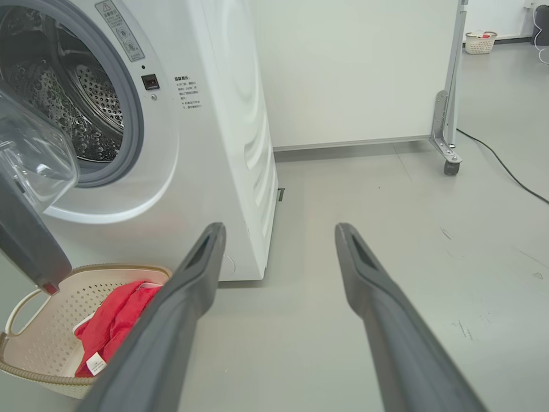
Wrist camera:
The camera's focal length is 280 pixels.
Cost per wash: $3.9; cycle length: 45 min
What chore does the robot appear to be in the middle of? Doing the laundry
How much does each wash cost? Each wash costs $3.9.
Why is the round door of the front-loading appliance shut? It isn't shut; it's open.
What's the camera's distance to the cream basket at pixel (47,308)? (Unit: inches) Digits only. 20.0
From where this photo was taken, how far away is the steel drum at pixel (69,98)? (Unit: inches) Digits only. 27.2
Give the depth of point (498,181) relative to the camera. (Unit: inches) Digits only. 32.4
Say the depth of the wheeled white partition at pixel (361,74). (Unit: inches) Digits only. 33.7
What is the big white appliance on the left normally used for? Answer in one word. Washing
